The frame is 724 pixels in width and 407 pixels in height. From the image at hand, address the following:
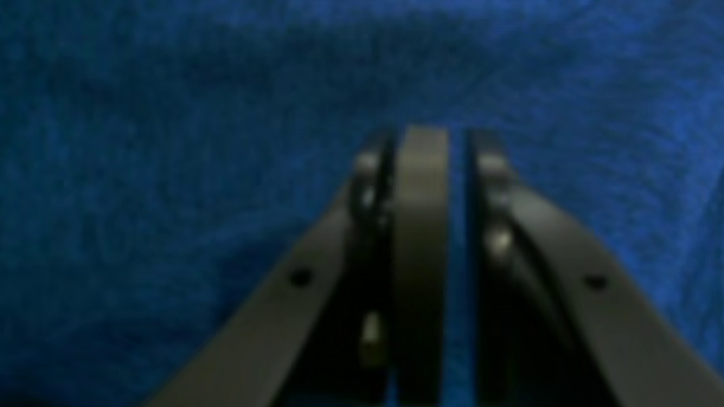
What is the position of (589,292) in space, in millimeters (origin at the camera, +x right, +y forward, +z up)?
(28, 76, -11)

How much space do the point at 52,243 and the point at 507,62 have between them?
0.111 metres

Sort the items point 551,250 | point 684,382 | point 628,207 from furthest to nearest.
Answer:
point 628,207 → point 551,250 → point 684,382

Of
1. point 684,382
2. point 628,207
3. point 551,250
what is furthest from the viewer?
point 628,207

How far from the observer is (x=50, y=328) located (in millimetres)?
149

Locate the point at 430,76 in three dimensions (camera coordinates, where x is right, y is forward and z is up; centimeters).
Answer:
(1.7, 15.5, 3.0)

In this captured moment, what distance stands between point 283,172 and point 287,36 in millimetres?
31

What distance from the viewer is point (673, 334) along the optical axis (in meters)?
0.069

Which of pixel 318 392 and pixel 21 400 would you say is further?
pixel 21 400

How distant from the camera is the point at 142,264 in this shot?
15.1 centimetres

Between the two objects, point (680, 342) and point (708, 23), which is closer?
point (680, 342)

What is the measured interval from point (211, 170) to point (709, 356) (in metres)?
0.144

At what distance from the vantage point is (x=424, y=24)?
154mm

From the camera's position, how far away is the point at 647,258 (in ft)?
0.480

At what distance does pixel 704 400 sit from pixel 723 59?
0.110 meters

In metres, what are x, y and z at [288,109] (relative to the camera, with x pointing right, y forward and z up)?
(-0.016, 0.155, 0.022)

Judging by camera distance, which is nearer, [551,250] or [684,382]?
[684,382]

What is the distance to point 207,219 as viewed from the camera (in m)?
0.154

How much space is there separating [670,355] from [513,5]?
10.8 cm

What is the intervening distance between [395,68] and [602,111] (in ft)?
0.165

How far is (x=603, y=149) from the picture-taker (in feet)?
0.484

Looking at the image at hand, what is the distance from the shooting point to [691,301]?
0.169 meters

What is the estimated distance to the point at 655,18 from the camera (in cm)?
14.9
